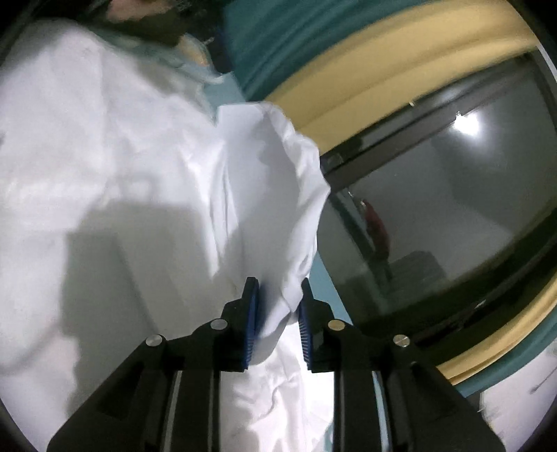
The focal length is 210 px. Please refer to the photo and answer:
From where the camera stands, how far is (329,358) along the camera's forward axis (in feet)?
0.216

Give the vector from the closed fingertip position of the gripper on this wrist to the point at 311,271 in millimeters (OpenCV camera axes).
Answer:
(53, 26, 201)

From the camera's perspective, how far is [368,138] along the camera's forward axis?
0.604m

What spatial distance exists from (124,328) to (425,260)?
41.89 inches

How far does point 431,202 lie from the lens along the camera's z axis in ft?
2.144

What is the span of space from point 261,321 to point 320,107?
1.613ft

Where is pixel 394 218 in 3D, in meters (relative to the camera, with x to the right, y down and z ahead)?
(0.453, -0.049, 0.734)

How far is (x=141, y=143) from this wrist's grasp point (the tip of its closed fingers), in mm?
174

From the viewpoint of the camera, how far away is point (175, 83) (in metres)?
0.254

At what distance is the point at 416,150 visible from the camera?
57.5 cm

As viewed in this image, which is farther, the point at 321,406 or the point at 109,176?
the point at 321,406

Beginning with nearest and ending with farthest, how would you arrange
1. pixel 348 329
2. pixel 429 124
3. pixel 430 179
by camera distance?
1. pixel 348 329
2. pixel 429 124
3. pixel 430 179

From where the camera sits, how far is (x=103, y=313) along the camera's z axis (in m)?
0.084

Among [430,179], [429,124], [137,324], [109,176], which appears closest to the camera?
[137,324]

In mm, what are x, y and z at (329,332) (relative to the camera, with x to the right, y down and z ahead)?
(20, 38, 72)

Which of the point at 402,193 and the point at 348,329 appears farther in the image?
the point at 402,193

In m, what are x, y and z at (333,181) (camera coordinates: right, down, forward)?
(0.184, -0.162, 0.666)

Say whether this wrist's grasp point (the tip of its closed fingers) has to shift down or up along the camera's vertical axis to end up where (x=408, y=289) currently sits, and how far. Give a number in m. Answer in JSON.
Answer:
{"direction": "down", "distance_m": 0.261}

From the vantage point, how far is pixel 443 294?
83.3 cm

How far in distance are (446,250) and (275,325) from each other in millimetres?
1009

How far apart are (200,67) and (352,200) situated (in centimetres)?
65.4

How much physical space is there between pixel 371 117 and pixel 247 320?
0.487 metres

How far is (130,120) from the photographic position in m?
0.152

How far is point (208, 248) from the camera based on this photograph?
171mm

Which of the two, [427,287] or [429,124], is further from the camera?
[427,287]

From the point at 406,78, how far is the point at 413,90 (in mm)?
52

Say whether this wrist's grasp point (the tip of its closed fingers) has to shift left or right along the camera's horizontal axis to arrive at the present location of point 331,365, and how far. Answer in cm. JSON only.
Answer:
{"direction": "right", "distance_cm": 1.9}
